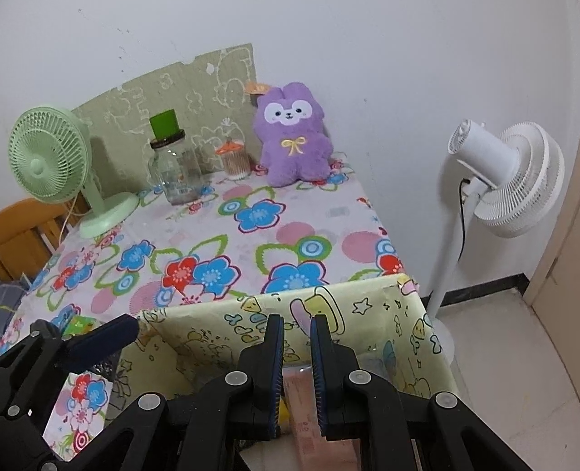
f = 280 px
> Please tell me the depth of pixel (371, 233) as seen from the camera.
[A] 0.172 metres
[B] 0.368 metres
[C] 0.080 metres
[B] 0.368 metres
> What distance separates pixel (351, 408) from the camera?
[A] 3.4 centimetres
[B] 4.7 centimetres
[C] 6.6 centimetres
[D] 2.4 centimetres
[C] 6.6 centimetres
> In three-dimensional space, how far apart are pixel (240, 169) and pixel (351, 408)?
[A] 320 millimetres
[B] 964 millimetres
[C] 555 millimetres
[C] 555 millimetres
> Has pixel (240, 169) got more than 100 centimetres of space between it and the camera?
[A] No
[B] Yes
[A] No
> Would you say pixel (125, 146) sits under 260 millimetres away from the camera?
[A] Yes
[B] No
[B] No
